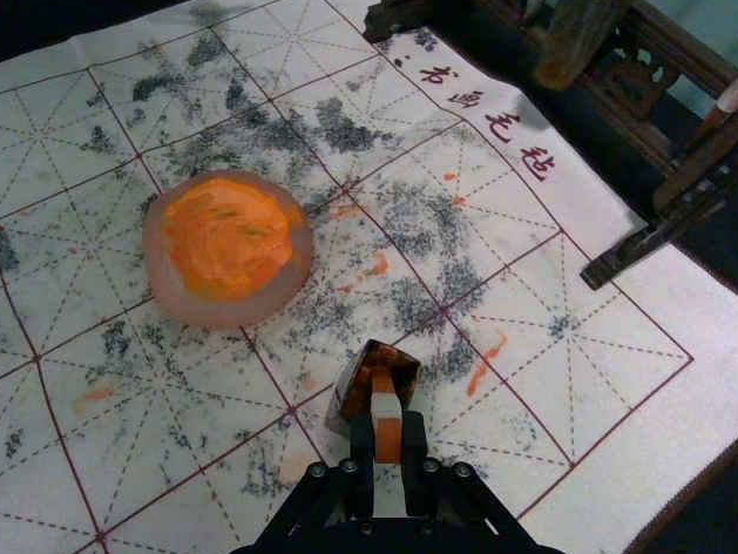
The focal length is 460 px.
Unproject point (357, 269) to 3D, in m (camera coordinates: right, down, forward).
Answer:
(-0.007, -0.004, 0.265)

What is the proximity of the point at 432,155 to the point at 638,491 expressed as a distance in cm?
21.8

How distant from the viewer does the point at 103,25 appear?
1.179 ft

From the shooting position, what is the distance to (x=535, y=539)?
8.19 inches

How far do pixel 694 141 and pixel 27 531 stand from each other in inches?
14.18

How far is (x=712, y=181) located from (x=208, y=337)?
0.262 metres

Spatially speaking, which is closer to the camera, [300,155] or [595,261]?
[595,261]

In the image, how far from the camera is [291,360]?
24.3 cm

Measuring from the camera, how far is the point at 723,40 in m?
0.311

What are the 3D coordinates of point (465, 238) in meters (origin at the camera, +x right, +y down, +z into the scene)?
(0.058, -0.023, 0.278)

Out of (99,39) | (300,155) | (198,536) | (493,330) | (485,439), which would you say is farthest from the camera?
(99,39)

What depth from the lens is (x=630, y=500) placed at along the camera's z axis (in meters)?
0.219

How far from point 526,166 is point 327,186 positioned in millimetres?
130

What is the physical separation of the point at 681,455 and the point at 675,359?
5.1 centimetres

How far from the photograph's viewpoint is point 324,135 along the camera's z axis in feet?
1.045

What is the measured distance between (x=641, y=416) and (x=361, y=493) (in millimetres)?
180

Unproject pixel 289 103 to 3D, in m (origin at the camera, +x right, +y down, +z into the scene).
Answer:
(-0.057, -0.124, 0.331)

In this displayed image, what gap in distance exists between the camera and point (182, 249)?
0.258 meters

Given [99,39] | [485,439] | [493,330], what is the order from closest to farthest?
[485,439]
[493,330]
[99,39]

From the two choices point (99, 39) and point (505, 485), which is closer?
point (505, 485)

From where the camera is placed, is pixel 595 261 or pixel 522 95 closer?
pixel 595 261

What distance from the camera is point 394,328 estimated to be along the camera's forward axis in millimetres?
253

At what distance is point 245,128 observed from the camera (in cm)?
31.9
